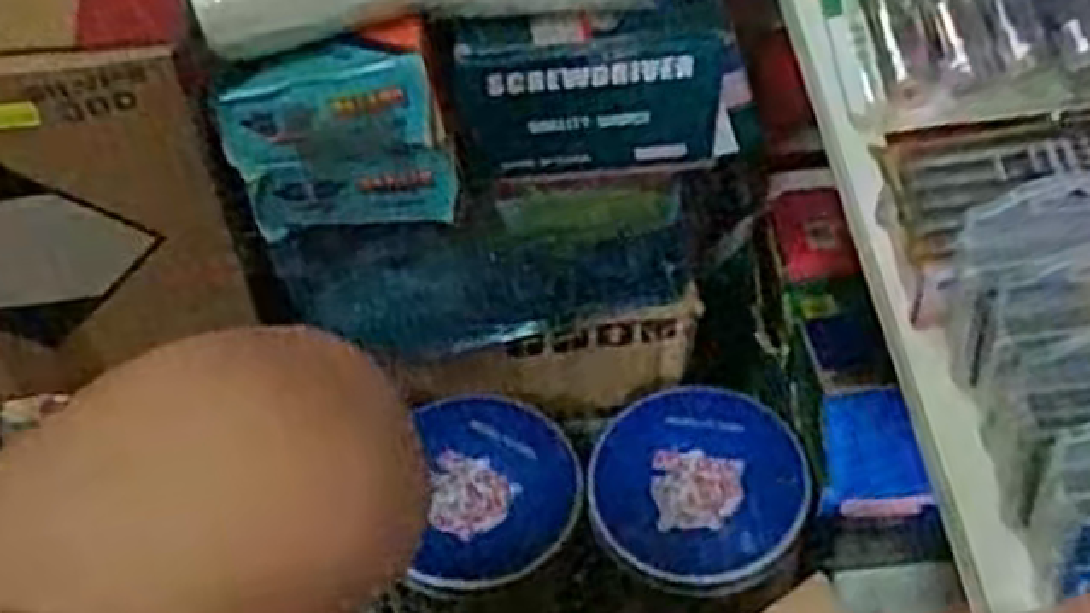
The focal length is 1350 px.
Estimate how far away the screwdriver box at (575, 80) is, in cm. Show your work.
Edges: (451, 100), (739, 66)
Real size ≈ 12.9 cm
Size in pixels = √((739 - 451)² + (100 - 66)²) = 290 px
Distance from the camera = focal length · real size / size in pixels = 1350 · 12.9 / 290 = 60.1 cm
